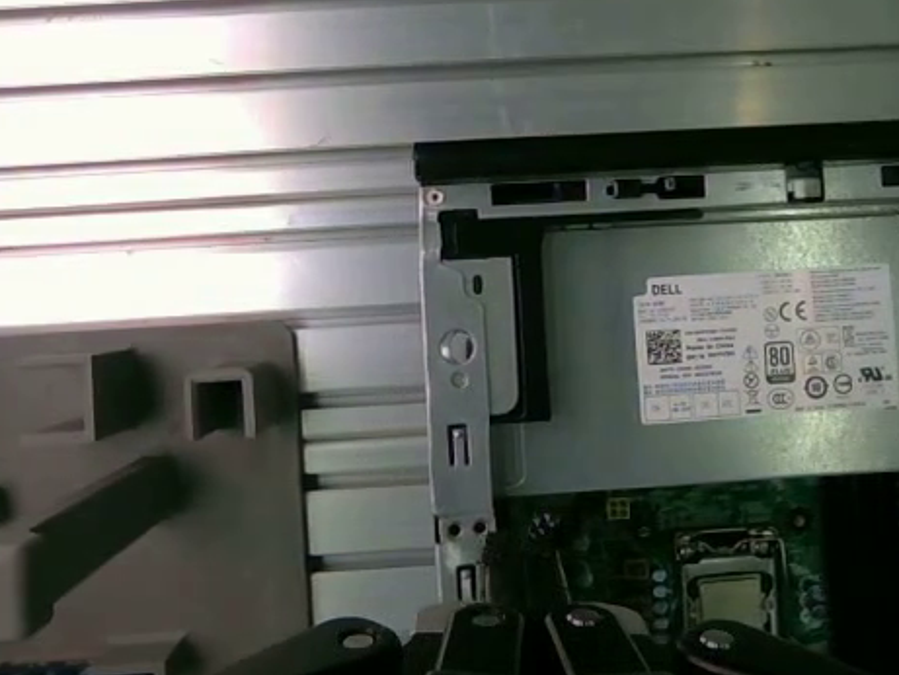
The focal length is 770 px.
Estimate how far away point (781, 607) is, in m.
0.359
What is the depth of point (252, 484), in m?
0.370
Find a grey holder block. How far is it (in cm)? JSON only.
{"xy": [104, 381], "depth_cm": 34.1}
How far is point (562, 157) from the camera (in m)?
0.215
